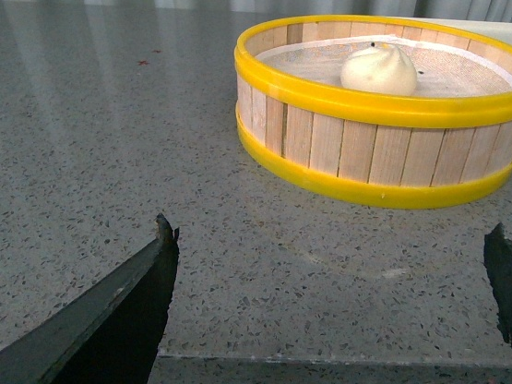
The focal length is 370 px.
- How far does the arm still need to advance before the fingertips are even with the yellow-rimmed wooden steamer basket at (386,144) in cm?
- 9.6 cm.
- How long is a straight line from the fingertips to the white bun at (379,69) in cm?
- 19.5 cm.
- What direction, left or right, puts the gripper in line with the yellow-rimmed wooden steamer basket at (386,144)?
- Right.
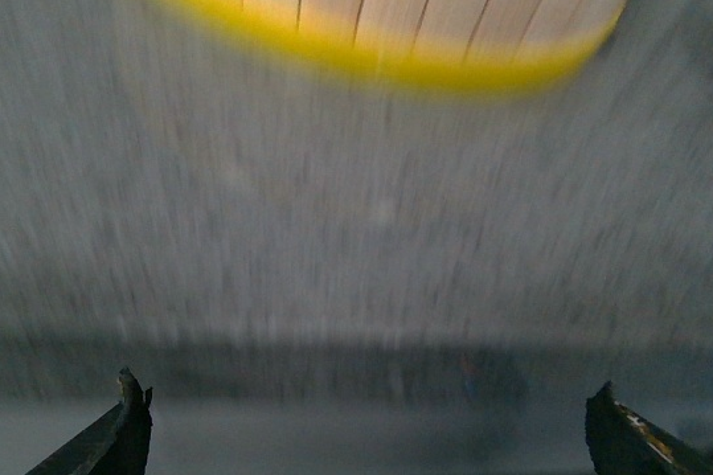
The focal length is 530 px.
- How far does the arm still need to advance before the fingertips are even with the basket at (408,32) in cm?
- 11.9 cm.
- What direction, left or right, puts the gripper in line with the basket at (408,32)?
- Right.
